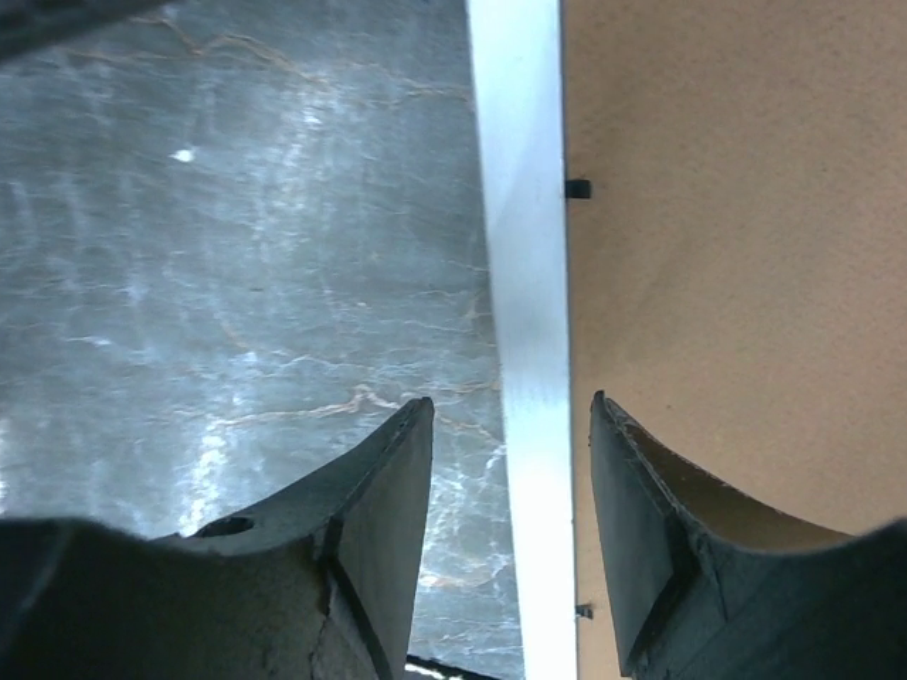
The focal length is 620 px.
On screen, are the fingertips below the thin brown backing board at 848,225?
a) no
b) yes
b
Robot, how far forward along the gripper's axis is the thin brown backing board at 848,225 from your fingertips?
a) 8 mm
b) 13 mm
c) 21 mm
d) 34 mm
d
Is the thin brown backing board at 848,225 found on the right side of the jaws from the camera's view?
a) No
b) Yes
b
